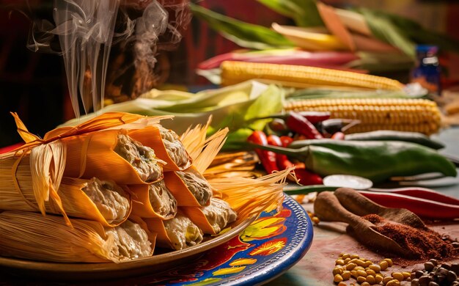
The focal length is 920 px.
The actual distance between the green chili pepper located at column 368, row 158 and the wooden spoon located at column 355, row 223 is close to 5.8 inches.
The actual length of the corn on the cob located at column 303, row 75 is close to 7.6 inches.
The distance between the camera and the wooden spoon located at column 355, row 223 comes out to 20.7 inches.
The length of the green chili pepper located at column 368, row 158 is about 5.7 inches.
